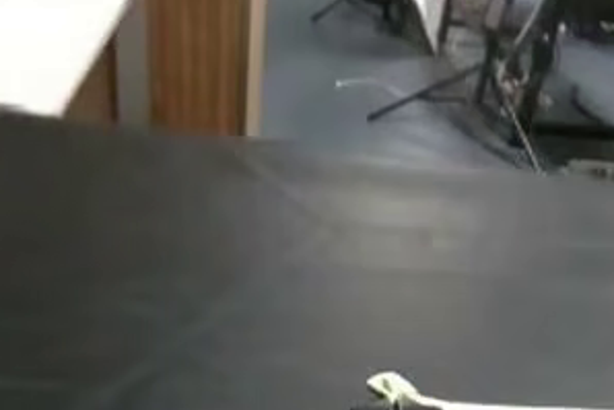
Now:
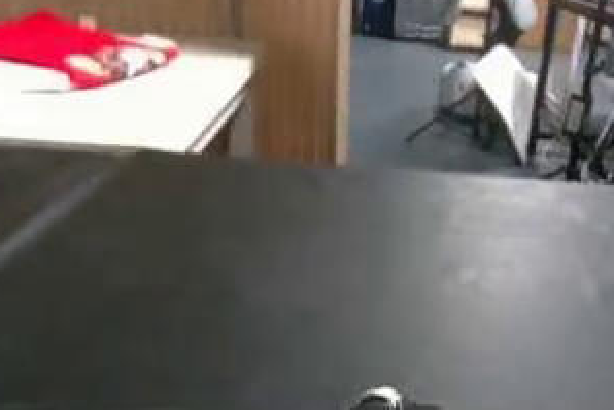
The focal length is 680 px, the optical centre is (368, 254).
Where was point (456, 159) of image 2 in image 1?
[364, 43]
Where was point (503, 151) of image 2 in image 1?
[414, 37]
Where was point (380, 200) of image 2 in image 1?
[328, 206]
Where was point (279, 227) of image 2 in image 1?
[197, 260]
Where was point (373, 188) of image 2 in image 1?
[318, 184]
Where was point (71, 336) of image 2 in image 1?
out of view
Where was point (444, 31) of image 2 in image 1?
out of view
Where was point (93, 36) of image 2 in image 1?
out of view
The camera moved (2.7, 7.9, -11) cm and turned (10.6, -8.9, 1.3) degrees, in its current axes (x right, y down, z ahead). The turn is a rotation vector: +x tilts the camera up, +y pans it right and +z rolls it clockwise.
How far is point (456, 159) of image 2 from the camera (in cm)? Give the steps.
Same point in image 1: (364, 43)
Lens distortion: small
Corrected for the turn = (364, 43) rotated by (-10.6, 8.9, -1.3) degrees = (465, 173)
Disparity in y = 173 - 159 = 14 px
Pixels from centre = 173 - 254 = -81 px
Depth = (focal length * move down - pixels from centre * move ahead) / disparity = (680 * 7.9 - (-81) * (-11)) / 14 = (5372 - 891) / 14 = 4481 / 14 = 320.1 cm
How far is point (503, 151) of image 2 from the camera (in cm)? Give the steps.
Same point in image 1: (414, 37)
Lens distortion: small
Corrected for the turn = (414, 37) rotated by (-10.6, 8.9, -1.3) degrees = (515, 164)
Disparity in y = 164 - 151 = 13 px
Pixels from centre = 164 - 254 = -90 px
Depth = (focal length * move down - pixels from centre * move ahead) / disparity = (680 * 7.9 - (-90) * (-11)) / 13 = (5372 - 990) / 13 = 4382 / 13 = 337.1 cm
